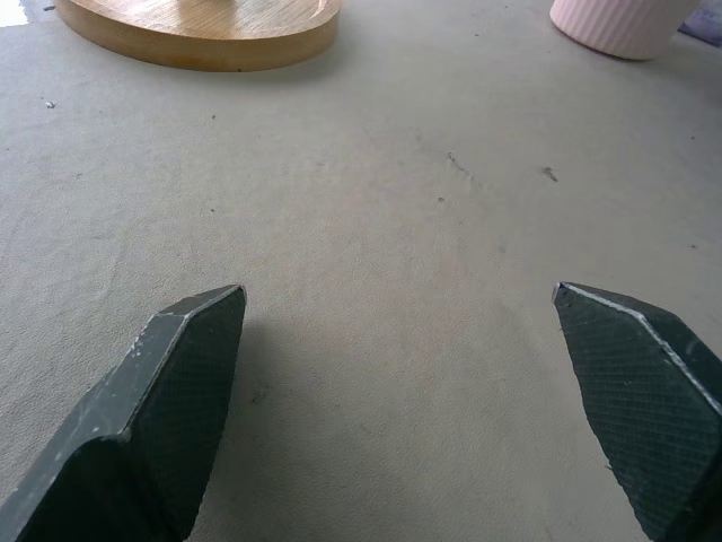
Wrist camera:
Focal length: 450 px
In three-dimensional space, how far apart are point <607, 44> and point <466, 247>? 220 millimeters
In three-dimensional space, how far apart are point <126, 379> and point <310, 337>? 51 millimeters
In three-dimensional space, how far apart are point <666, 158> and point <285, 106>? 177 millimeters
60 millimeters — is point <466, 247> closer than that to the camera? no
what is distance of point <666, 158> to the camera 207 millimeters
How far back from the lens is point <607, 44>? 270 millimeters
